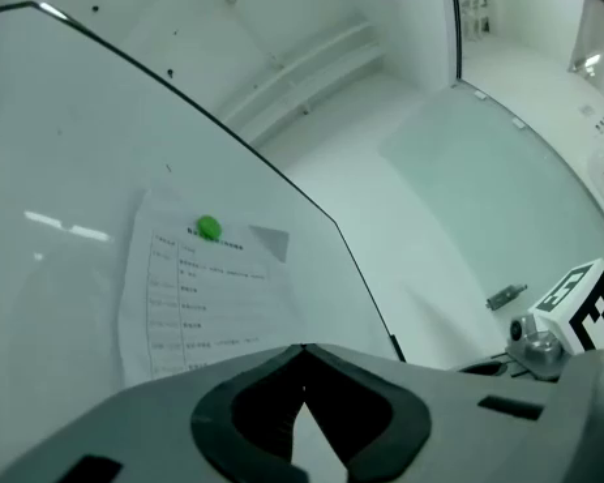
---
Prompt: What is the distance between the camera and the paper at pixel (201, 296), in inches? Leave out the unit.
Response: 6.5

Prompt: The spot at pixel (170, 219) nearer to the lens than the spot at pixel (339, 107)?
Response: Yes.

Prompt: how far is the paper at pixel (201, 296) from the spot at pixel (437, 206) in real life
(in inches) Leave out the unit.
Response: 54.5

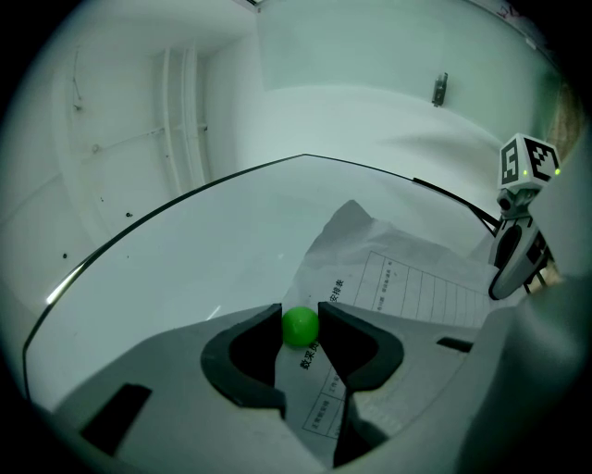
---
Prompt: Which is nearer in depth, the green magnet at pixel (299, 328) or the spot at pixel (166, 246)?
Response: green magnet at pixel (299, 328)

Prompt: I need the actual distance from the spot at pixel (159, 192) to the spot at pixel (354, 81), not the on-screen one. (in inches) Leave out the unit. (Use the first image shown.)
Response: 106.9

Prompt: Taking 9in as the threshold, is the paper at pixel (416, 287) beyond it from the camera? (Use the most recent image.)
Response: No.

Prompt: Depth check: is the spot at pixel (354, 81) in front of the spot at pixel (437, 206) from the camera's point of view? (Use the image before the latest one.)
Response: No.

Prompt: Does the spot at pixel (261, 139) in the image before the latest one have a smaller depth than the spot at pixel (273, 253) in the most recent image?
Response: No.

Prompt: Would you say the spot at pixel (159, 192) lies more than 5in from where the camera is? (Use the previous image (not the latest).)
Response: Yes.

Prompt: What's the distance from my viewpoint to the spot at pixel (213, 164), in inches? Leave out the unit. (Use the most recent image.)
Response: 71.4

